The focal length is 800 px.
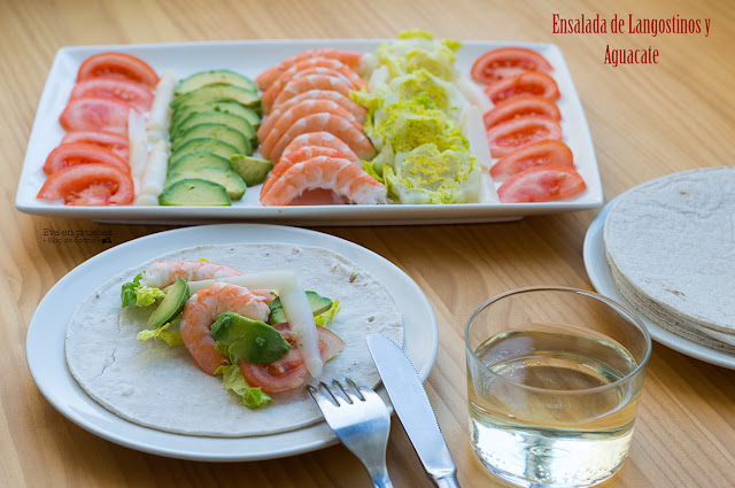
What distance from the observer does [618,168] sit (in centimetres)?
281

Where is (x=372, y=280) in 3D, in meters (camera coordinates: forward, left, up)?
(2.07, -0.01, -0.10)

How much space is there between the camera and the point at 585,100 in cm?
322

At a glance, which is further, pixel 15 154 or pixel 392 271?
pixel 15 154

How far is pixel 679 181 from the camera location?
7.72 feet

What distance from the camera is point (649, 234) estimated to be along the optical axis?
215cm

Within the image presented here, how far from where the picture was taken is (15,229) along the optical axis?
250 cm

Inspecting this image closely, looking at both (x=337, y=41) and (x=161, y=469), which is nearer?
(x=161, y=469)

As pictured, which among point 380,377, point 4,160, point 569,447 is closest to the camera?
point 569,447

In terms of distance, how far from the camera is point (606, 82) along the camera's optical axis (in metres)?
3.32

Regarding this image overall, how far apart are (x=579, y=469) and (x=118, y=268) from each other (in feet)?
4.26

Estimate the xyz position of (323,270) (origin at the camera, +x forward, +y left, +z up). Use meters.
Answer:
(2.12, 0.12, -0.07)

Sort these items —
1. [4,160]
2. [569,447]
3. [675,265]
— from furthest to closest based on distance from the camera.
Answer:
[4,160] → [675,265] → [569,447]

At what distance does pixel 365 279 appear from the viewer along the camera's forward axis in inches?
81.8

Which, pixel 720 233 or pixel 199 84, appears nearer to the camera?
pixel 720 233

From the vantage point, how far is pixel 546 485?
1.53m

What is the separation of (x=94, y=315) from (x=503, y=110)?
1649 mm

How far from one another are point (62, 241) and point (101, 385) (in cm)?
82

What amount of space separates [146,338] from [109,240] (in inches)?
26.4

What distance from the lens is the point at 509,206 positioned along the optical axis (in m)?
2.34

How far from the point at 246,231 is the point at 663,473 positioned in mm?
1258

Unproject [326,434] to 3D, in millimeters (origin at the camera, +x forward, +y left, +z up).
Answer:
(1617, 83, -386)

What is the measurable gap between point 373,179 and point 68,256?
0.94 meters
